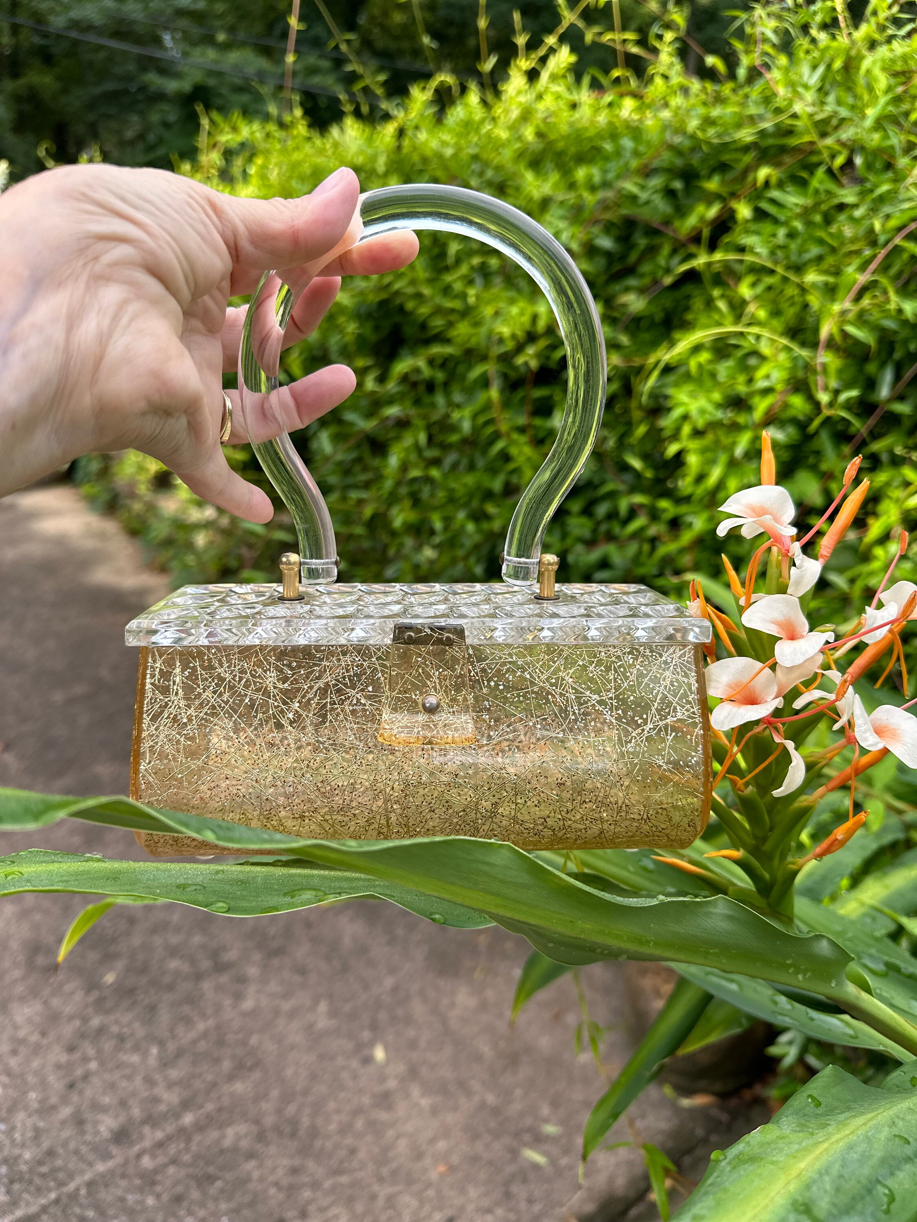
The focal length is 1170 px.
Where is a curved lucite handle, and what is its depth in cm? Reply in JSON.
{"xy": [565, 312], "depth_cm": 41.8}
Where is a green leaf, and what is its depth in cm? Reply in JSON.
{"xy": [647, 1060], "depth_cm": 51.7}
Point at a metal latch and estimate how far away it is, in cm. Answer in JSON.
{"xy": [427, 687], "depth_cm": 38.1}
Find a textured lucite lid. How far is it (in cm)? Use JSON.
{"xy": [413, 603], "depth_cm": 40.0}
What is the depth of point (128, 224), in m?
0.390
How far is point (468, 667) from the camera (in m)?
0.383
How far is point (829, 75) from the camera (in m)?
0.766
